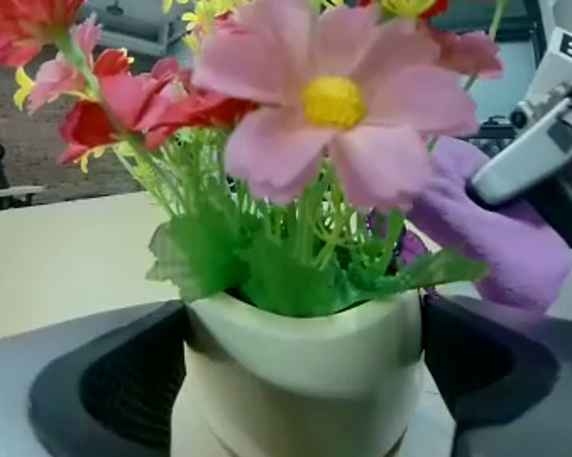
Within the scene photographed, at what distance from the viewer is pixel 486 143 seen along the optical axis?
65.51 inches

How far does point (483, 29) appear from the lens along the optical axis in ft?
4.647

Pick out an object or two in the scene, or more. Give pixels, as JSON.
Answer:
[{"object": "pale flower pot", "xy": [302, 390]}]

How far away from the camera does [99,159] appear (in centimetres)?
318.2

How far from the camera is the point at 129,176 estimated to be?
3.607 metres
